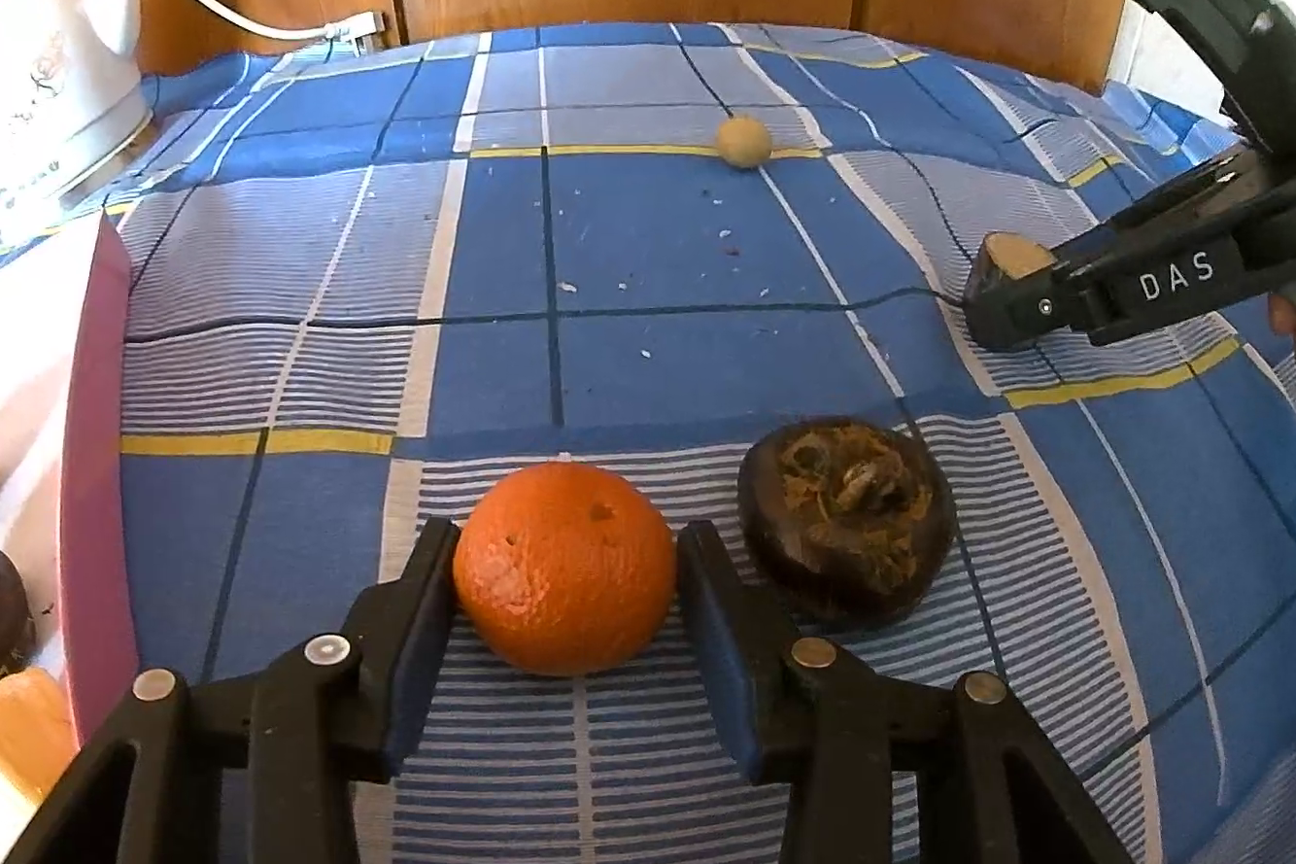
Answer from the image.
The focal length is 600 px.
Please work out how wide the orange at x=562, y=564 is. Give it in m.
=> 0.038
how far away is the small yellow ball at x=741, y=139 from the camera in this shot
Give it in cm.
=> 23.2
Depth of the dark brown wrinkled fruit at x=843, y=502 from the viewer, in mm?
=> 102
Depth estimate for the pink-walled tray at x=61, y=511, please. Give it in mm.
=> 92
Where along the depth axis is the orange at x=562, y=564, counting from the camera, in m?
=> 0.091
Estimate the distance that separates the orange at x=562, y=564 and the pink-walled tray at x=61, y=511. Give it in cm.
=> 10.9
